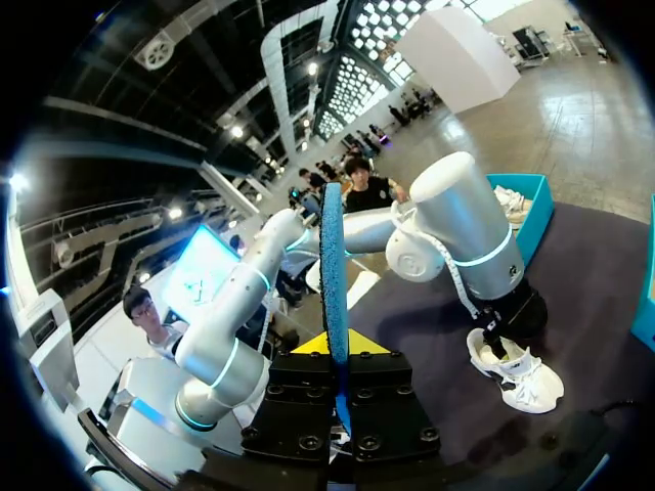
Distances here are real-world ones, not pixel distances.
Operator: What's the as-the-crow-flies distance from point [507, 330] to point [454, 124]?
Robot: 5746 mm
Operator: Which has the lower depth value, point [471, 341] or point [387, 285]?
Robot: point [471, 341]
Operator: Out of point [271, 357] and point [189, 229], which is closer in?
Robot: point [271, 357]
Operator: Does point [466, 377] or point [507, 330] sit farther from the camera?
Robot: point [466, 377]
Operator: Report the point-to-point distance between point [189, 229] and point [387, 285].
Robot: 7637 mm
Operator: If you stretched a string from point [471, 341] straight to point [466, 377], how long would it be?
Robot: 125 mm
